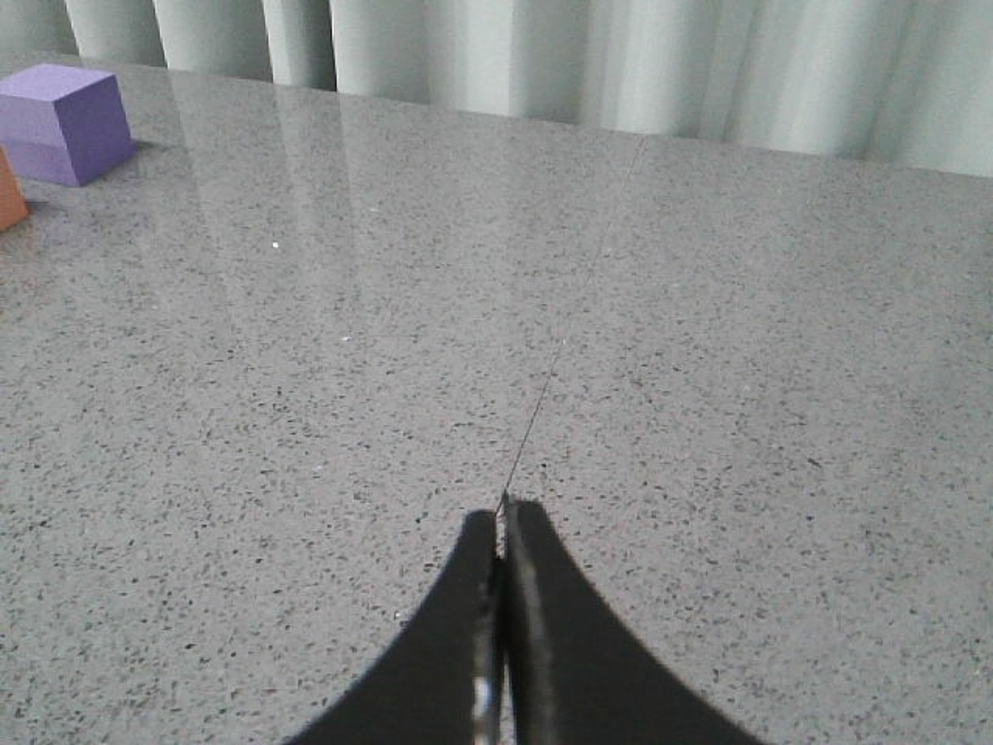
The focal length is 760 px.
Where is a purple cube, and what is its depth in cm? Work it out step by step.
Position in the image: (64, 124)
Edge pixels: (67, 67), (67, 183)
Size in pixels = 183 - 67 = 116 px
Real size ~ 8.2 cm
Depth = focal length * real size / size in pixels = 760 * 8.2 / 116 = 53.7 cm
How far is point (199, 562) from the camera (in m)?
0.284
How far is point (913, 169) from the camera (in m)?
0.590
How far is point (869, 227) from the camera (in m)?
0.513
